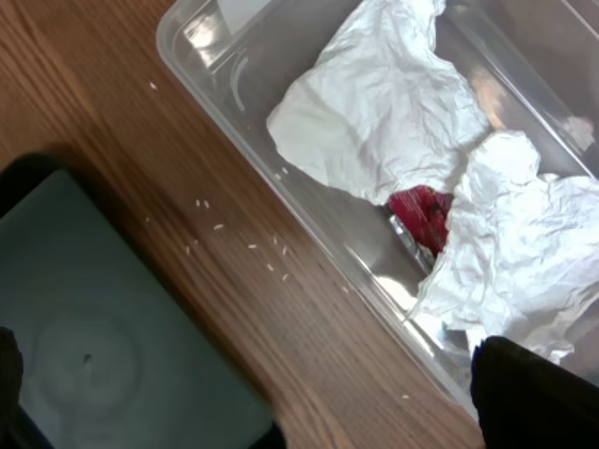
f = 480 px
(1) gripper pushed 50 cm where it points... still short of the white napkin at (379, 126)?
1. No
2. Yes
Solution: 1.
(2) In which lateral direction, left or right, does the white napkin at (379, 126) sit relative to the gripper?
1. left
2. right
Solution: 2.
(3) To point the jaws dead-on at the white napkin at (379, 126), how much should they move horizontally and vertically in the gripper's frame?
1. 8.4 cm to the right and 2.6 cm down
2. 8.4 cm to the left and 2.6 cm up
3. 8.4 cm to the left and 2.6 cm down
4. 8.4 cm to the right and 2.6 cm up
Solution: 1.
